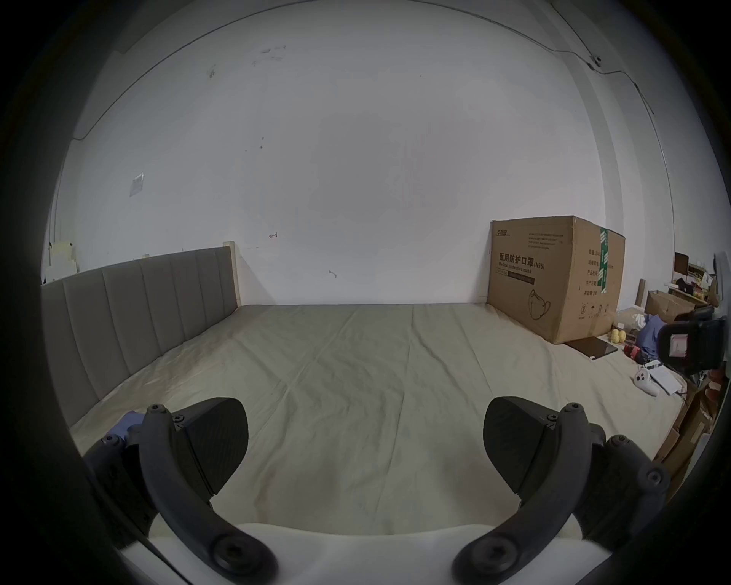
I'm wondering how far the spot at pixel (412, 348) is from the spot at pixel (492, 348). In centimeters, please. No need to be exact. About 28 centimeters apart.
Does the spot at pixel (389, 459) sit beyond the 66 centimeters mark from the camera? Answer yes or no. No
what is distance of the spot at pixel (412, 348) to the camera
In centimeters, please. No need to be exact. It's about 68 centimeters away.
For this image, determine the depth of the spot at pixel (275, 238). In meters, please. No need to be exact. About 1.11 meters.
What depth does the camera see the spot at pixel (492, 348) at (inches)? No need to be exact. I'd estimate 25 inches.
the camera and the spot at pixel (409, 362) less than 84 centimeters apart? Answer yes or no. Yes
